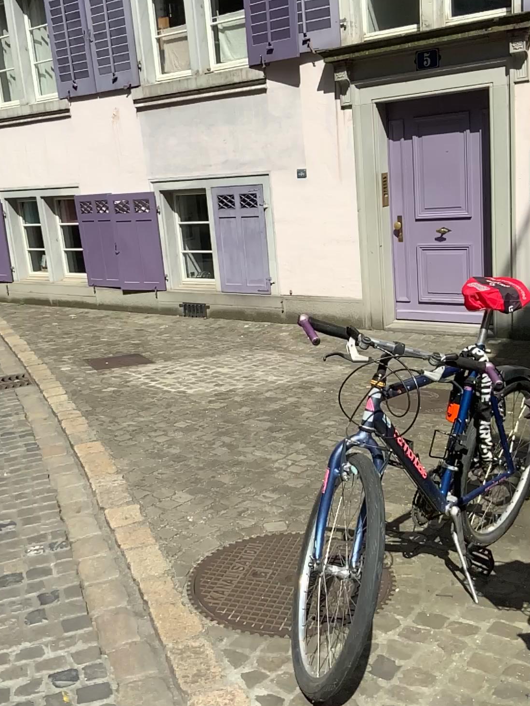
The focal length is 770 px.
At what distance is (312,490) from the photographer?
3.51m

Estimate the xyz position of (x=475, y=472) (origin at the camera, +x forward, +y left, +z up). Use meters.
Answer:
(2.55, -0.69, -0.39)

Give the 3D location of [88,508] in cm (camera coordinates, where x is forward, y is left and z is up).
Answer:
(353, 81, -71)

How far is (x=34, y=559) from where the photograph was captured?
3064 millimetres

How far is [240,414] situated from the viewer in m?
4.63

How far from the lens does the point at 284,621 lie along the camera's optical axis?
7.91 ft

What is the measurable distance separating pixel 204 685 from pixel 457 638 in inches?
30.1

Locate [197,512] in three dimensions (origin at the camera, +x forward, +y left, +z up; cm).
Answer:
(334, 29, -69)

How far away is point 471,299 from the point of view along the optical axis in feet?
8.61

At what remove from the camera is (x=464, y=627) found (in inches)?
93.8

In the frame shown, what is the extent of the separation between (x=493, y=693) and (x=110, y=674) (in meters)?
1.09

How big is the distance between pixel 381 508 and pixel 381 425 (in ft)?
0.80

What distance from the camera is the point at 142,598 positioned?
2688mm

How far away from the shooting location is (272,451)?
4014 millimetres

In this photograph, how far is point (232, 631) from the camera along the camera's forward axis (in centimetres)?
241
